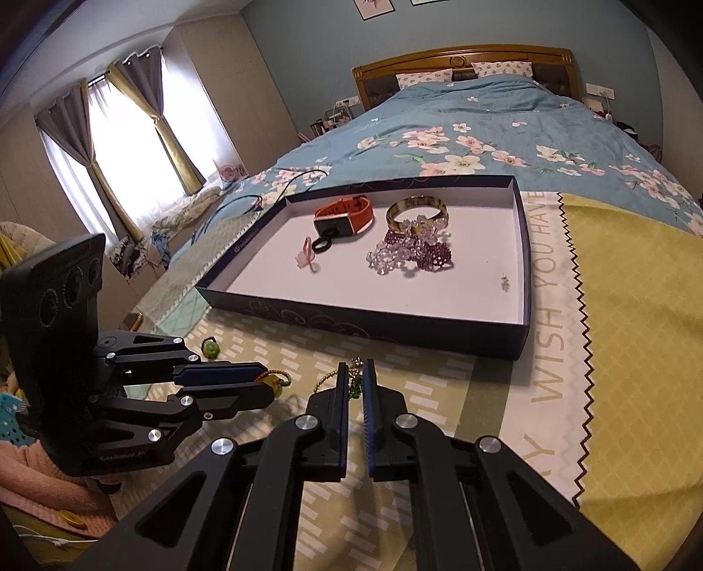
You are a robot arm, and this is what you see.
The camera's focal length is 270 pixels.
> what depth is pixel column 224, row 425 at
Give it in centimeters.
~16 cm.
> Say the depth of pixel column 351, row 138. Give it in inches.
~38 in.
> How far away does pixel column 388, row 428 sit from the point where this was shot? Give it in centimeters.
~8 cm.
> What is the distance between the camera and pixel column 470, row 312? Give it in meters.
~0.16 m.
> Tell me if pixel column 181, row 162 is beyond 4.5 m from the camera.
No.
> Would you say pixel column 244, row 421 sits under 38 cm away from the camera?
Yes.
